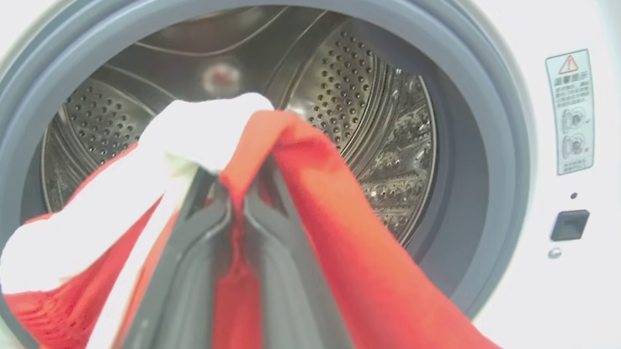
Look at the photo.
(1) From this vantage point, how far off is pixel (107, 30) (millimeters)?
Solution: 179 mm
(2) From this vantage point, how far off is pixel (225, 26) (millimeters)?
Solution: 553 mm
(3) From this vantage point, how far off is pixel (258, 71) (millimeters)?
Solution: 597 mm
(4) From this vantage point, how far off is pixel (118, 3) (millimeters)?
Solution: 176 mm
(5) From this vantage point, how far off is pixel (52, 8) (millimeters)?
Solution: 171 mm
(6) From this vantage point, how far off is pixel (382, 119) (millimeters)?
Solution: 684 mm
